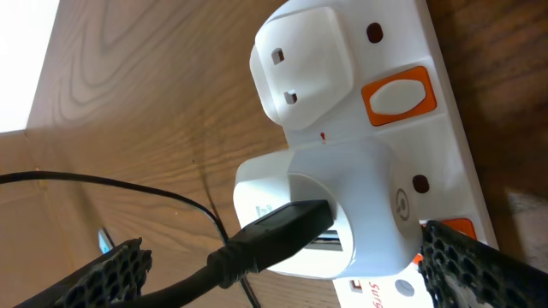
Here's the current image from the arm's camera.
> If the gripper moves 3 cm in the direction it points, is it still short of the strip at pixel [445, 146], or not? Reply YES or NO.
NO
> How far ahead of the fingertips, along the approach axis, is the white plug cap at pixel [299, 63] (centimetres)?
4.5 cm along the approach axis.
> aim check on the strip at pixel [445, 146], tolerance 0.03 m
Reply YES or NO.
NO
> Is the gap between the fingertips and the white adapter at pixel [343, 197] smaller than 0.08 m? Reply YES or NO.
YES
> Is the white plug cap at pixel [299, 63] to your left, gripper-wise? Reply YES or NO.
NO
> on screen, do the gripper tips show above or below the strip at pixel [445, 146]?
In the shot, the gripper tips are below the strip at pixel [445, 146].
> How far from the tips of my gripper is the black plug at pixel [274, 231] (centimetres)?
My estimate: 3.2 cm.
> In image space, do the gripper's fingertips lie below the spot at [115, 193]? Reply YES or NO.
YES.
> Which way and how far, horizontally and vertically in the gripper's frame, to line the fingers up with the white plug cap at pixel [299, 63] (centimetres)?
It's 1.1 cm right and 5.7 cm up.
